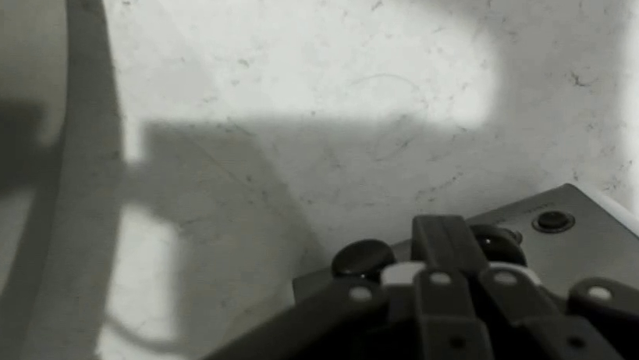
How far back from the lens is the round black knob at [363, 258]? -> 21.5 cm
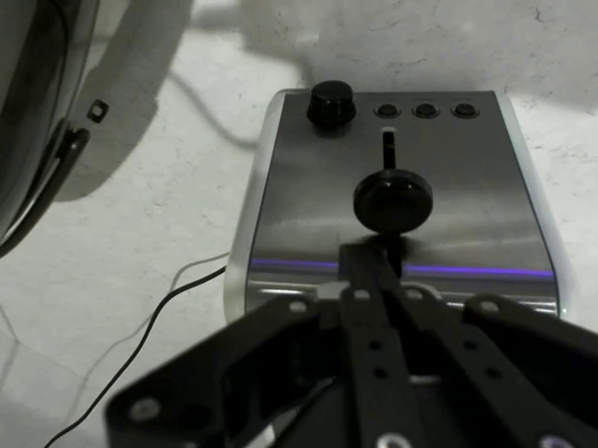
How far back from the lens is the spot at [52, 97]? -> 16.5 cm
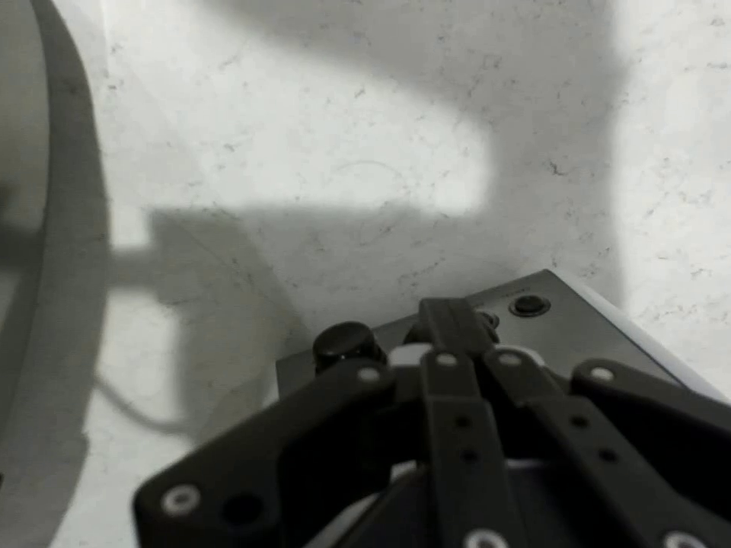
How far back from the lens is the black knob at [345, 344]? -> 21.3 cm
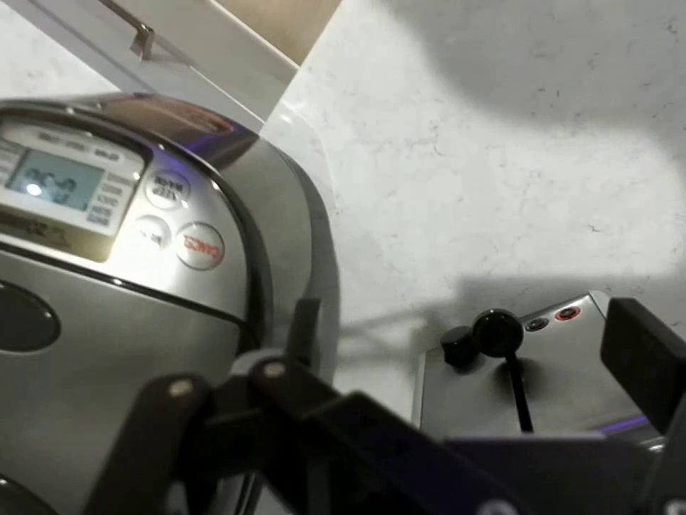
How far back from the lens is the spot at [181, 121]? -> 30.4 cm
